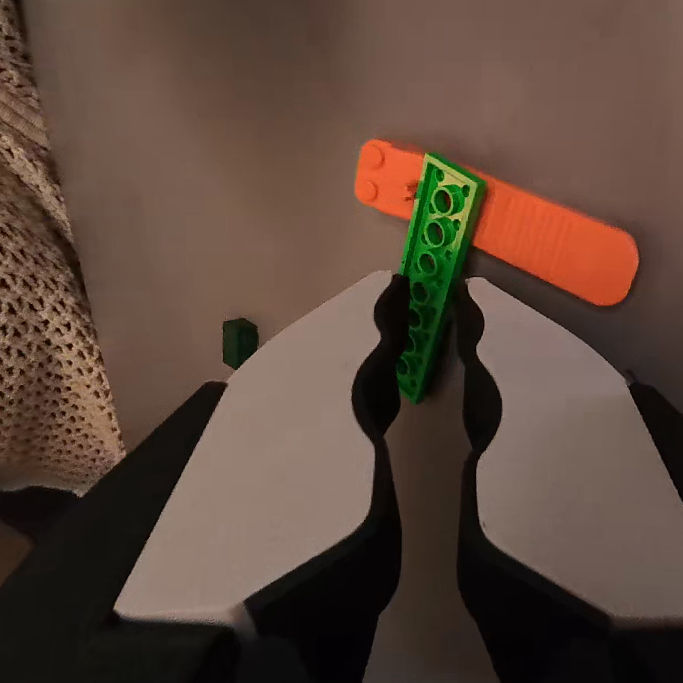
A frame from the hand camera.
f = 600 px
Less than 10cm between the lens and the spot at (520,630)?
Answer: Yes
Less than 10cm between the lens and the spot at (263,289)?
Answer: No
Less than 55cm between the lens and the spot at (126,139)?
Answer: Yes
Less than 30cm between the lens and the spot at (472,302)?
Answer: Yes
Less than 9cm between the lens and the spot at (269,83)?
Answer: No
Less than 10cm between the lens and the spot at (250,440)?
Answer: Yes
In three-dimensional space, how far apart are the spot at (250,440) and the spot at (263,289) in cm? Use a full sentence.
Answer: A straight line from the spot at (250,440) to the spot at (263,289) would be 13.1cm long.
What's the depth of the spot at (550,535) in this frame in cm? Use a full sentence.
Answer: From the viewpoint of this photo, the spot at (550,535) is 6.9cm away.
